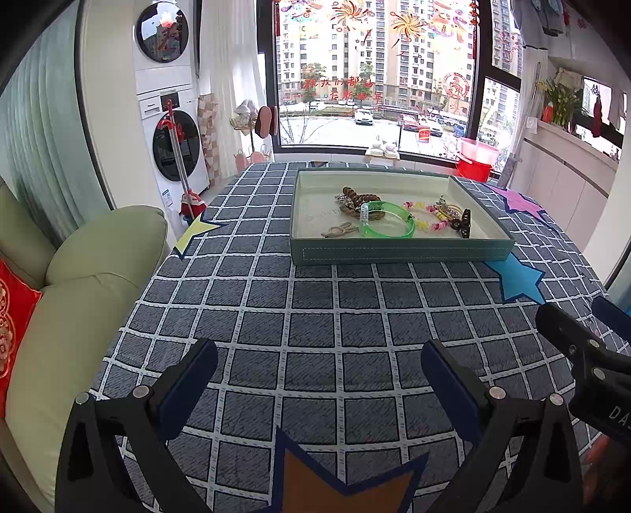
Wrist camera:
The surface at [251, 371] vs the surface at [417, 135], which is nearer the lens? Answer: the surface at [251, 371]
Could you estimate how far the surface at [495, 341] is from the camera? Answer: 17.6 cm
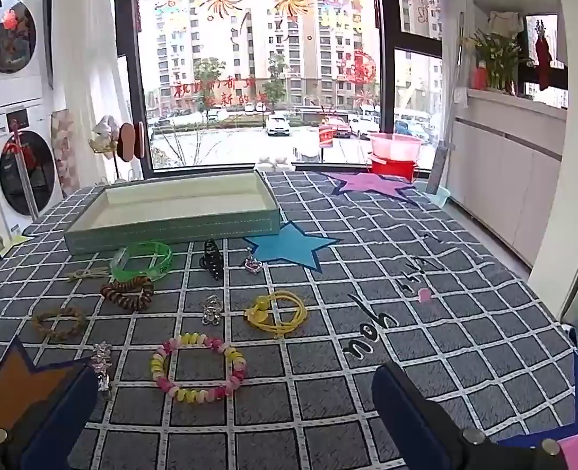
The surface at [397, 467] vs the surface at [208, 105], which is nearer the lens? Answer: the surface at [397, 467]
Could you estimate how far the surface at [176, 170] is from the camera? Answer: 222.6 cm
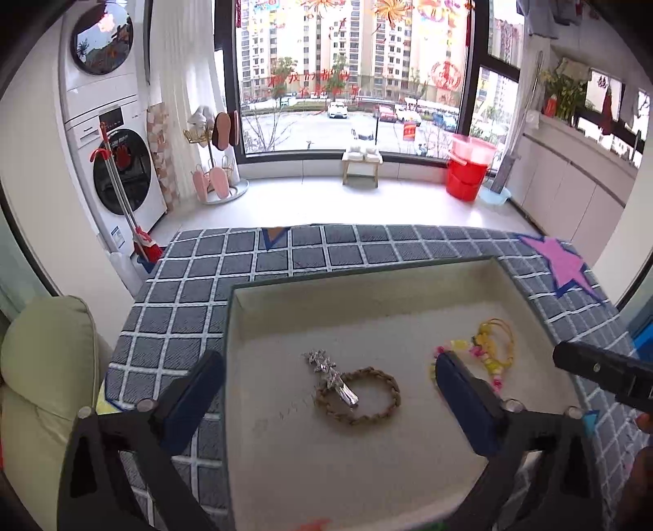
The surface at [432, 255] vs the surface at [505, 343], which is nearer the lens? Answer: the surface at [505, 343]
Could you estimate how far the surface at [475, 353] is from the camera? Answer: 19.0 cm
